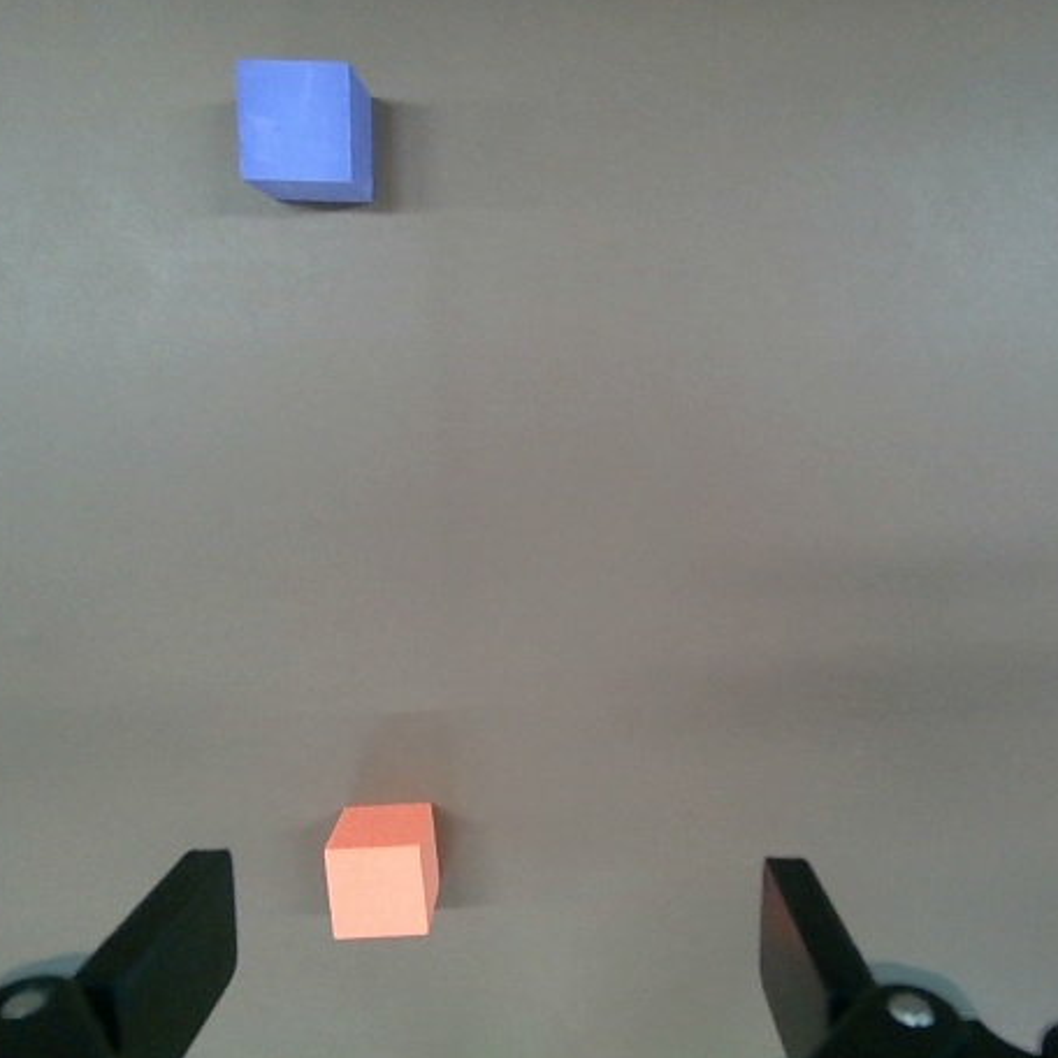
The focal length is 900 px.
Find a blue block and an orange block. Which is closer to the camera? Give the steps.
Blue block: at (305, 107), depth ≈ 47.3 cm
Orange block: at (381, 845), depth ≈ 56.2 cm
Depths: 47.3 < 56.2
Answer: blue block
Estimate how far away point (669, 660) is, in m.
0.60
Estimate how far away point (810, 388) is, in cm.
56.6
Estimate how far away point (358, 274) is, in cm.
54.7
